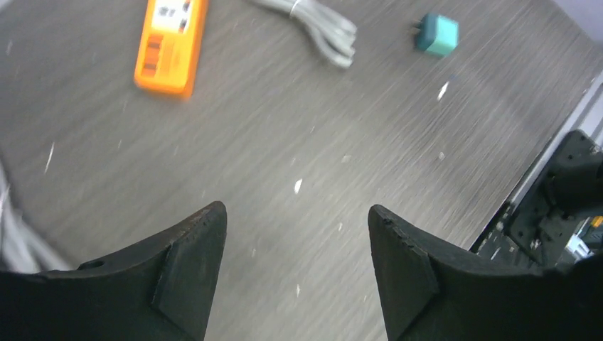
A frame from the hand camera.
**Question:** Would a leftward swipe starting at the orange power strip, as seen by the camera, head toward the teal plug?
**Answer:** No

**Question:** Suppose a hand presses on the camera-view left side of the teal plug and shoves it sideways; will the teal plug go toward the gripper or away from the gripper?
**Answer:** Away from the gripper

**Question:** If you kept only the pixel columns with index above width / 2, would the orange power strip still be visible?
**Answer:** No

